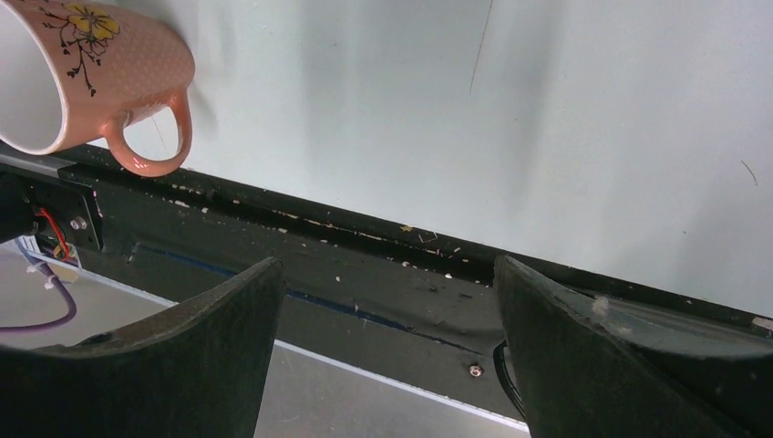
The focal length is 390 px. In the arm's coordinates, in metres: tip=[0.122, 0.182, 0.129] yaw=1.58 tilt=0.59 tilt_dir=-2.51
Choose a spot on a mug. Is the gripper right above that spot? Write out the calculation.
Mug: pixel (97, 67)
Going straight down, the gripper lands at: (456, 176)
Offset right in the picture ≈ -0.174 m
Offset up in the picture ≈ 0.066 m
Picture right, in the arm's axes = (cos(yaw), sin(yaw)) = (cos(1.58), sin(1.58)) = (-0.009, 1.000)
Picture up, in the arm's axes = (-sin(yaw), cos(yaw)) = (-1.000, -0.009)
Move = offset right × picture right + offset up × picture up = -0.174 × (-0.009, 1.000) + 0.066 × (-1.000, -0.009) = (-0.064, -0.175) m
New position = tip + move = (0.122, 0.182) + (-0.064, -0.175) = (0.058, 0.007) m
Length of the move = √((-0.064)² + (-0.175)²) = 0.186 m
Lined up (within 0.02 m)? 0.186 ≥ 0.02, so no
